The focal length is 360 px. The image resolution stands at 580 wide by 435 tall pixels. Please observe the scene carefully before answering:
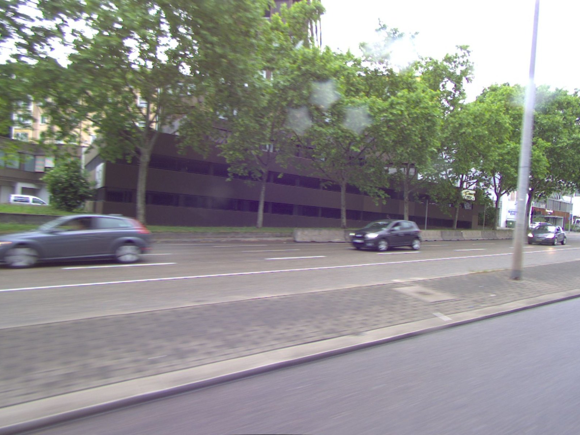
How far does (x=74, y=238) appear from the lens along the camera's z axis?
9653 millimetres

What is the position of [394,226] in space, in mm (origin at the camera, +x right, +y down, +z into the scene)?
(5172, 439, 17948)

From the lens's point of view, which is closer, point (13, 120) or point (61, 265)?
point (61, 265)

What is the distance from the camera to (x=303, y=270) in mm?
9284

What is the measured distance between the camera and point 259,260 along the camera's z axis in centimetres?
1127

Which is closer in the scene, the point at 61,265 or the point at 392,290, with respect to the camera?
the point at 392,290

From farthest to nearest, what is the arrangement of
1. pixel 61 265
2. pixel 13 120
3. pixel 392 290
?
pixel 13 120 > pixel 61 265 > pixel 392 290

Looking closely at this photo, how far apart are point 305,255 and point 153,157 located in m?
21.6

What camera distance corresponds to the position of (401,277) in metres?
7.74

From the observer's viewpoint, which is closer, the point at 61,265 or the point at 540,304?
the point at 540,304

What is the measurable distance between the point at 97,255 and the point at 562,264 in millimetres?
14285

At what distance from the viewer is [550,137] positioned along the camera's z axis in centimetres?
4013

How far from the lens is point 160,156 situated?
96.0ft

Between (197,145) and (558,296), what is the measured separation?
784 inches

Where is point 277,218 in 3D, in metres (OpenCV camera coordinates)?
(-1.12, 0.09, 32.21)

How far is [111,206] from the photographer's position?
24163 millimetres

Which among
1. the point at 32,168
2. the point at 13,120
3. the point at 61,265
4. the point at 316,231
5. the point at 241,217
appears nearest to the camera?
the point at 61,265

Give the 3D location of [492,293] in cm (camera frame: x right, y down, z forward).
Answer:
(391, 140, 711)

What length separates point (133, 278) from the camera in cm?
742

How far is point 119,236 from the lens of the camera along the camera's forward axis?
10.3 metres

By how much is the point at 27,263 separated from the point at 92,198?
77.5 feet

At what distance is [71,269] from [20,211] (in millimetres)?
16787

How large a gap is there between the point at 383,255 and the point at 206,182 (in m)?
17.9
